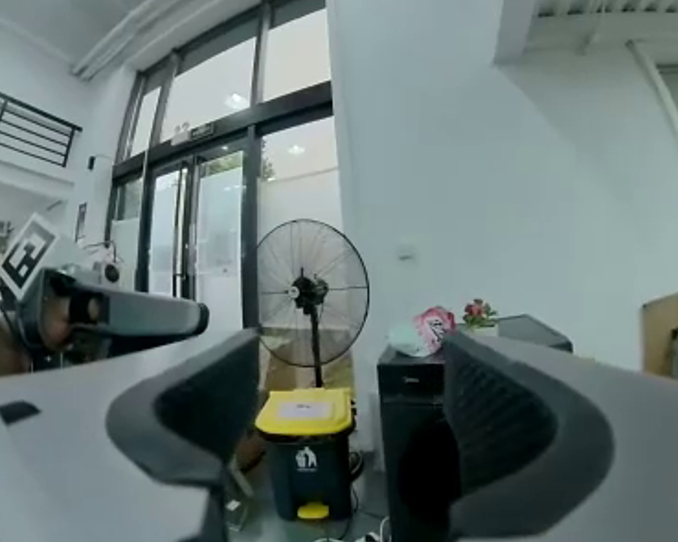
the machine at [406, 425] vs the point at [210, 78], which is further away the point at [210, 78]
